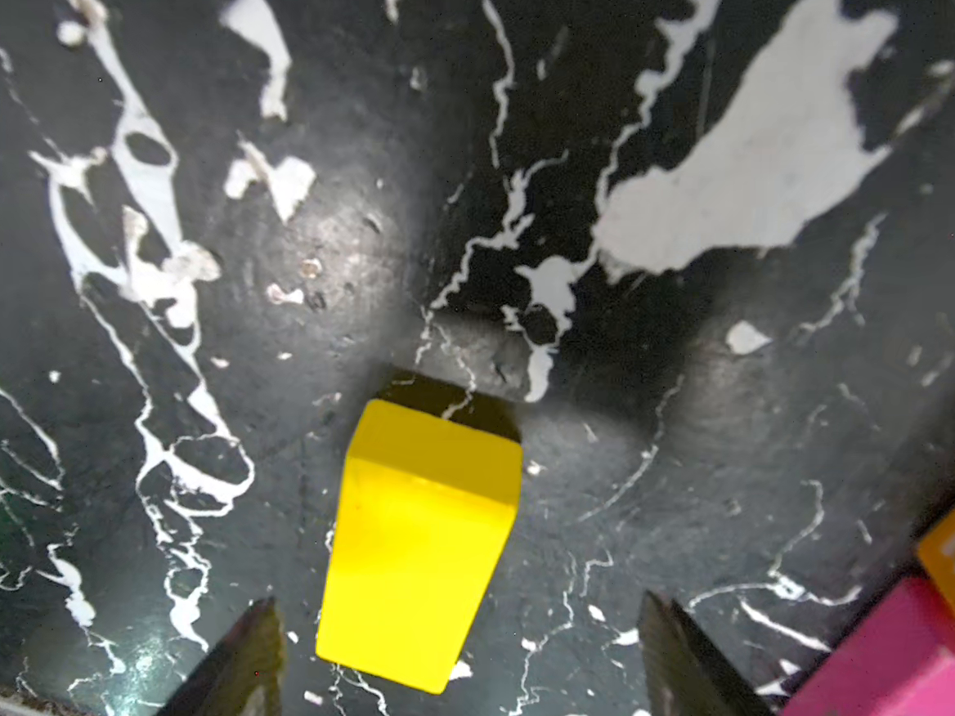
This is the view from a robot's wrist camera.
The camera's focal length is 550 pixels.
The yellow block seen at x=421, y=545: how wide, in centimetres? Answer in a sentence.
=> For the yellow block seen at x=421, y=545, the width is 2.9 cm.
